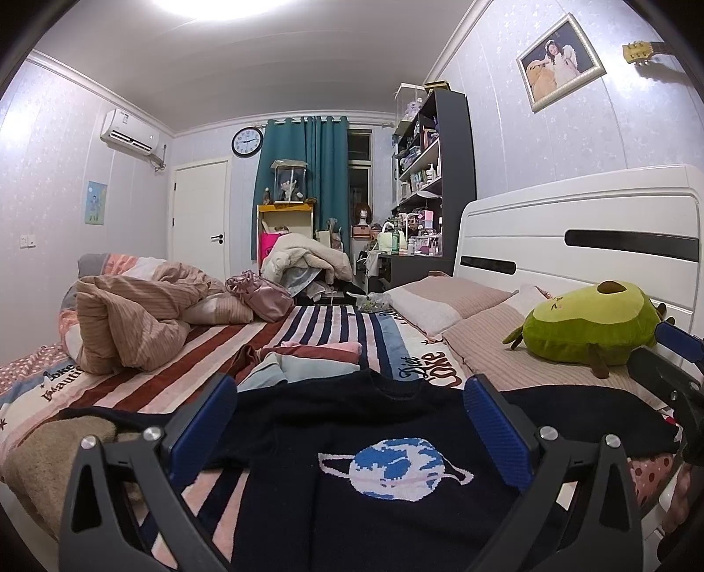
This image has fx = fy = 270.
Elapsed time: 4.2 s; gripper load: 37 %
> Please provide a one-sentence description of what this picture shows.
The picture shows a cluttered bedroom in which a dark sweater is spread out on a bed with striped bedding, with gripper jaws visible in the foreground.
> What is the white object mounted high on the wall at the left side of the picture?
It is an air conditioner.
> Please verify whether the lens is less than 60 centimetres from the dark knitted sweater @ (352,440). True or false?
true
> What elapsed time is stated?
4.2 s
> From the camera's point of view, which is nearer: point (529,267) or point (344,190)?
The nearer one is point (529,267).
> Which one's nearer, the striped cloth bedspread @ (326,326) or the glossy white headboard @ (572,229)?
The nearer one is the glossy white headboard.
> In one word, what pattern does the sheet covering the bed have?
Stripes
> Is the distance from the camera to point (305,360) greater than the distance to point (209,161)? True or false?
false
